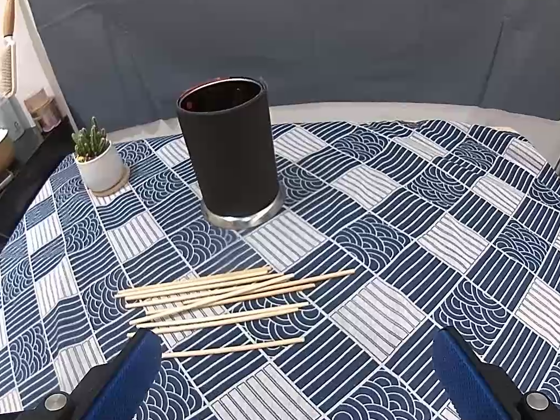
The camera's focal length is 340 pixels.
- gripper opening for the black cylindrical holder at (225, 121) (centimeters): 9.7
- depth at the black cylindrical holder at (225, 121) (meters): 0.326
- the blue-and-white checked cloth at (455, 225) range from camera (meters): 0.400
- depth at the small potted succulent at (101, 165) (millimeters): 471
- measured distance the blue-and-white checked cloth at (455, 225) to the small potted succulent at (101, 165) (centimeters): 53.6
